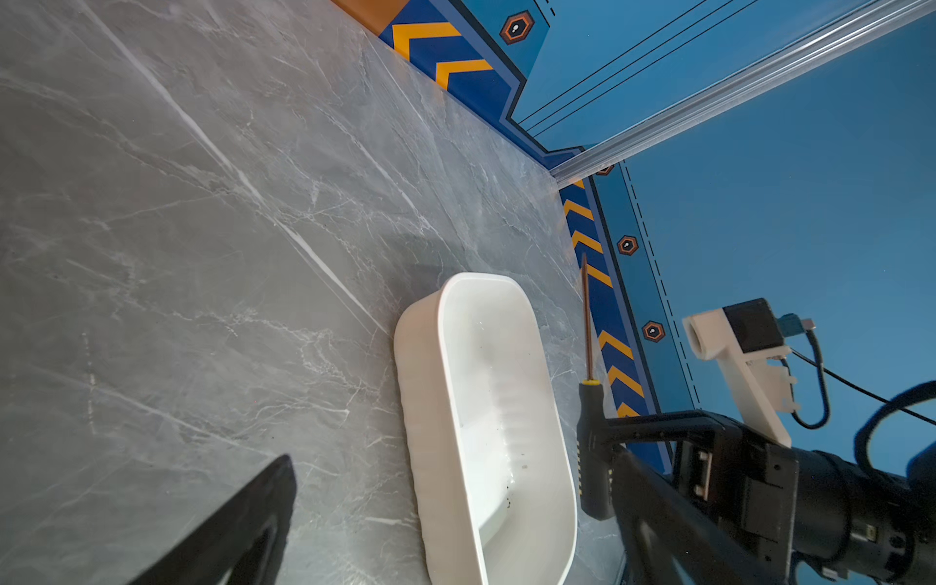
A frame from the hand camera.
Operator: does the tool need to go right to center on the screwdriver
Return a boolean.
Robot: true
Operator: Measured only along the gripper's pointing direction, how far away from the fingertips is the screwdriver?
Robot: about 0.104m
